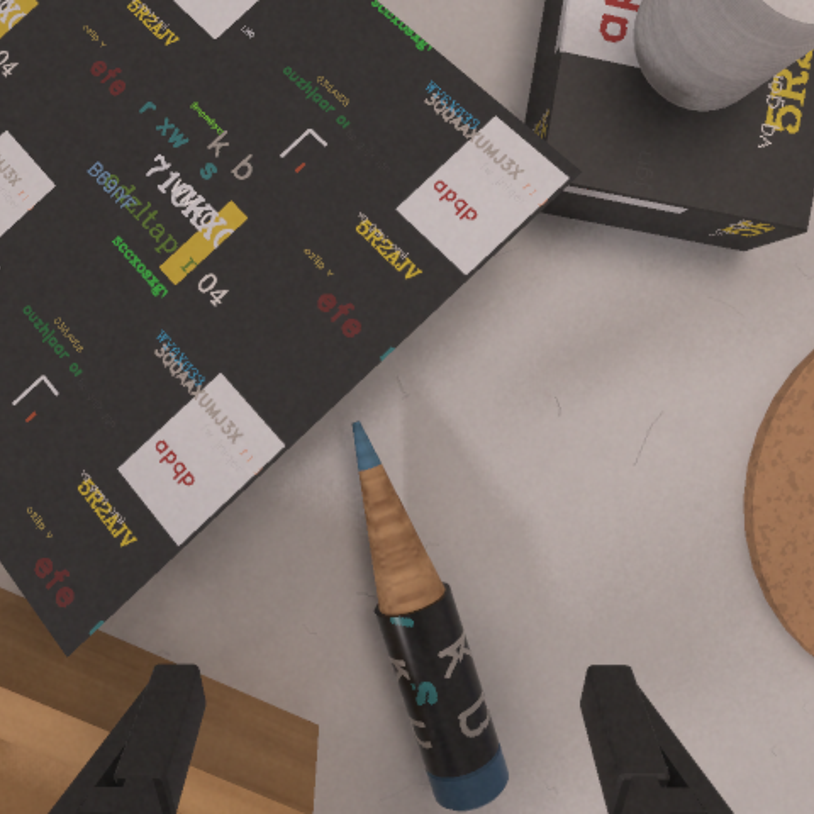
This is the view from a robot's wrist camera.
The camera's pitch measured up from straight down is 6°.
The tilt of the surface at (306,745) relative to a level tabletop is 90°.
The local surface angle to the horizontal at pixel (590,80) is 0°.
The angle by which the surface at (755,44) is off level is 90°.
